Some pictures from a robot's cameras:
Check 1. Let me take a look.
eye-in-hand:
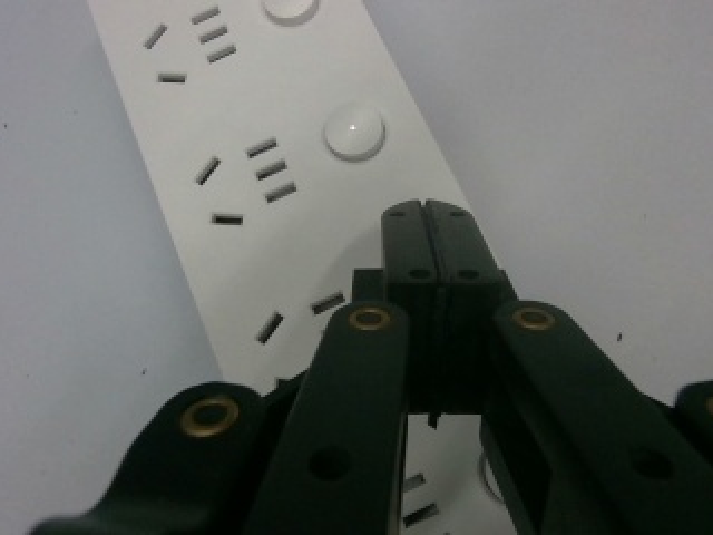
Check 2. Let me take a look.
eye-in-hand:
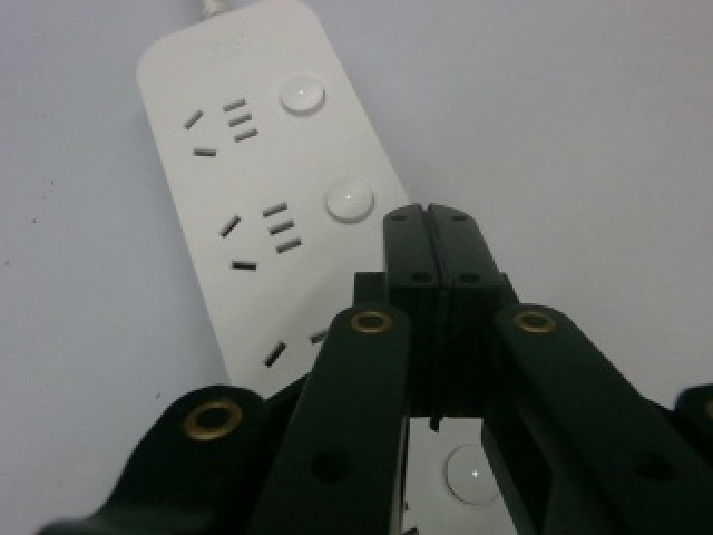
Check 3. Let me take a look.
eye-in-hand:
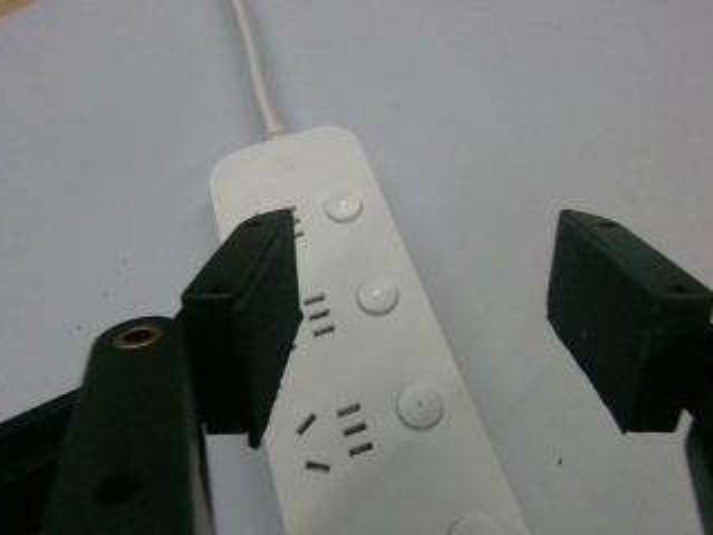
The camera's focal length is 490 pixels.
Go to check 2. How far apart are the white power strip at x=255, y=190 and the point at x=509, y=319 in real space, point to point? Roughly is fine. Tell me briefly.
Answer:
Roughly 10 cm.
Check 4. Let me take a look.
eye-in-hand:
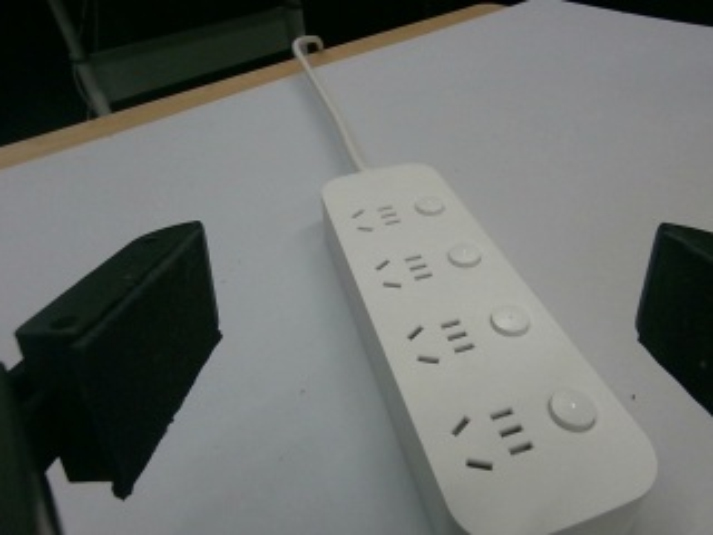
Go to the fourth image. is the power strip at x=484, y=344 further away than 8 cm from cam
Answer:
yes
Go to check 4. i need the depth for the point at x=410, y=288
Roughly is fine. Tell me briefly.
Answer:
20 cm from the camera.
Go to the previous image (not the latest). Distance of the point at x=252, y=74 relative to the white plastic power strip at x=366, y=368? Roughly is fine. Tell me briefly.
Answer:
Somewhere around 18 cm.
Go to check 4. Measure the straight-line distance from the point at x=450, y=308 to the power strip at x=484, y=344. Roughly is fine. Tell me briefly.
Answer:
2 cm
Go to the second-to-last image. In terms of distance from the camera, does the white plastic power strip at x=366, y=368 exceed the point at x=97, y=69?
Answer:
no
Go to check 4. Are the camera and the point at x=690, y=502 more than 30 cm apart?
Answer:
no
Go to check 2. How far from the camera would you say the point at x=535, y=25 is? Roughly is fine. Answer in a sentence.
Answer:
It's roughly 21 cm from the lens.
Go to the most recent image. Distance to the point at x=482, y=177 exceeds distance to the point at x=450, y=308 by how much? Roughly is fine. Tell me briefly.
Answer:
14 cm behind.
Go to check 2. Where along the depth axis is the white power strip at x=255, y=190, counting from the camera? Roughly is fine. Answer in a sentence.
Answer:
The camera is 16 cm from the white power strip at x=255, y=190.
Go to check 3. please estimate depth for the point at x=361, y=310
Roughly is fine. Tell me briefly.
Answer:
About 18 cm from the camera.
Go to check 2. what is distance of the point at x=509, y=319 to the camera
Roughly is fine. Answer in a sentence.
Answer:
I'd say 8 cm.
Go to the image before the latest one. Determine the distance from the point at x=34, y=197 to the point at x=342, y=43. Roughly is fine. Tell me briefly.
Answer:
Roughly 19 cm in a straight line.
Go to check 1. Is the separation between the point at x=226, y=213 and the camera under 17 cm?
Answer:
yes
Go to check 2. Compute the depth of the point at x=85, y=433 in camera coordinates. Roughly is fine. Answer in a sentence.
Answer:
The point at x=85, y=433 sits about 17 cm away.
